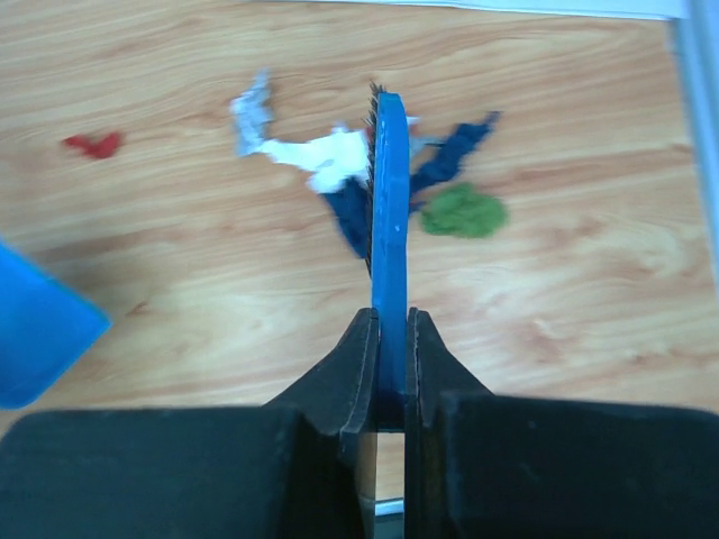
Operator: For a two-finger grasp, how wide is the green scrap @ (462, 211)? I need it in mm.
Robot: Side to side, the width of the green scrap @ (462, 211) is about 46 millimeters.
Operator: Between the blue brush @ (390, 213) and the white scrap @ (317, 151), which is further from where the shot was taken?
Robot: Checking the white scrap @ (317, 151) against the blue brush @ (390, 213), the farther from the camera turns out to be the white scrap.
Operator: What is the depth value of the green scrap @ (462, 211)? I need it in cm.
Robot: The green scrap @ (462, 211) lies at roughly 39.8 centimeters from the camera.
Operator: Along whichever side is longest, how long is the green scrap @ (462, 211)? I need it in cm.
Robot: The span of the green scrap @ (462, 211) along its longest direction is 7.2 centimeters.
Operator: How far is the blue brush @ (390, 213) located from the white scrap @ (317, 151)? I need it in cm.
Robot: The straight-line distance between the blue brush @ (390, 213) and the white scrap @ (317, 151) is 29.2 centimeters.
